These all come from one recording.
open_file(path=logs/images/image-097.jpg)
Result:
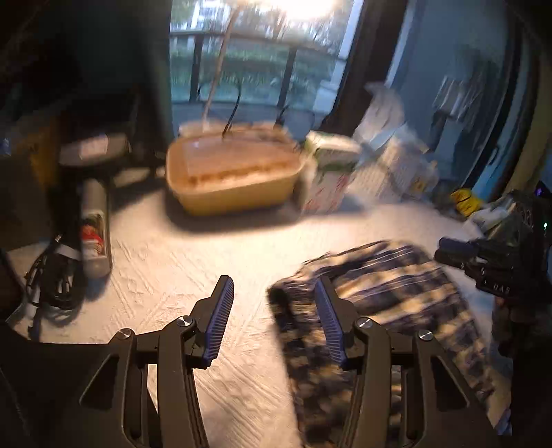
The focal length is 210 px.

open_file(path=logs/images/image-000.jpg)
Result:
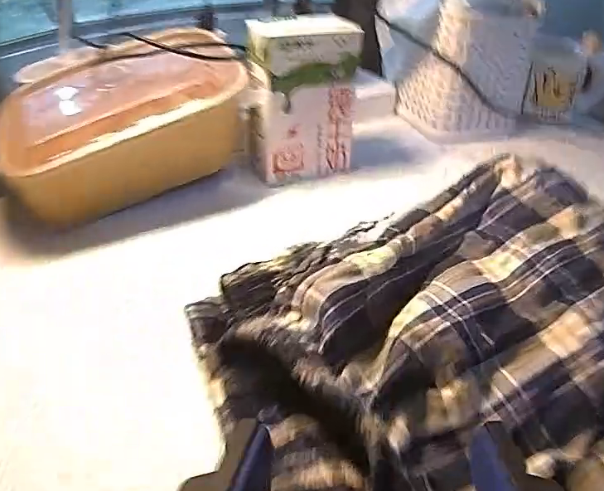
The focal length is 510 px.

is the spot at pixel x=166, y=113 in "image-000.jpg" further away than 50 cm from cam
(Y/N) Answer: N.
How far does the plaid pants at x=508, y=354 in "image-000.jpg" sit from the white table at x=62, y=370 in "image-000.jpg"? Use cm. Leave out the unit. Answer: 19.6
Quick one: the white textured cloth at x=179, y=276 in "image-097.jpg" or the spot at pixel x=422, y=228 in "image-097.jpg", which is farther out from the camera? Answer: spot at pixel x=422, y=228 in "image-097.jpg"
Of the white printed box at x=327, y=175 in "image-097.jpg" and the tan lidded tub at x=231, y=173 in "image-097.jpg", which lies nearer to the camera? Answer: tan lidded tub
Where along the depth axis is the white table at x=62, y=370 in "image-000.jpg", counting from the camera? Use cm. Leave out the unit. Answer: 21.8
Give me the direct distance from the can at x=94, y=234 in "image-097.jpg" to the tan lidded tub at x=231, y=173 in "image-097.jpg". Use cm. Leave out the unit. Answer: 16.5
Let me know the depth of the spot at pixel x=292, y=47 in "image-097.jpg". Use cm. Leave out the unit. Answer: 133.1
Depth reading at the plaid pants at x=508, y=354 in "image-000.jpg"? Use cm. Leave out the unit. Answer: 16.7
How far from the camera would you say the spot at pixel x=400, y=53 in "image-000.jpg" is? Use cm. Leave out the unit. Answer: 41.0
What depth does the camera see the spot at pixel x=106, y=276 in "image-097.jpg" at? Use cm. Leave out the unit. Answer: 16.7
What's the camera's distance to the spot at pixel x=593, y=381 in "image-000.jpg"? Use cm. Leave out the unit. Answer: 15.4
